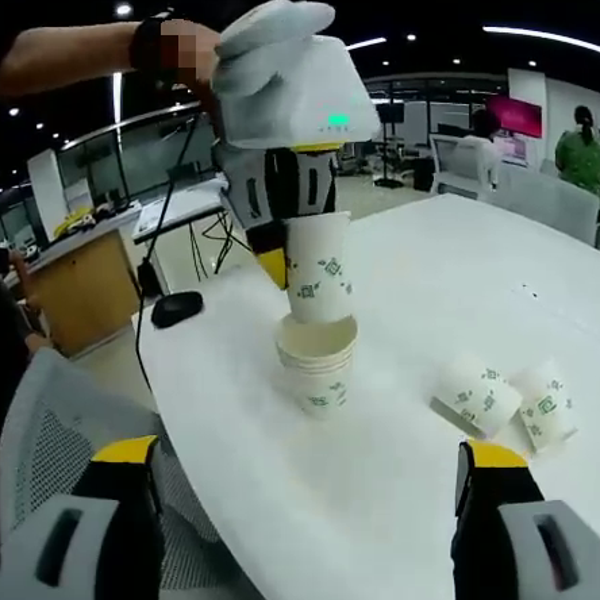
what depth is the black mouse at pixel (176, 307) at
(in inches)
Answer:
17.6 inches
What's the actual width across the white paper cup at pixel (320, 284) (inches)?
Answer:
1.8 inches
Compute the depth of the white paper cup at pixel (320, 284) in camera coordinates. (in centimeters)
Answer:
21.6 centimeters
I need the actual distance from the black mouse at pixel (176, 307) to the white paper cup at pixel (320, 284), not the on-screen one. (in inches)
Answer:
12.9 inches
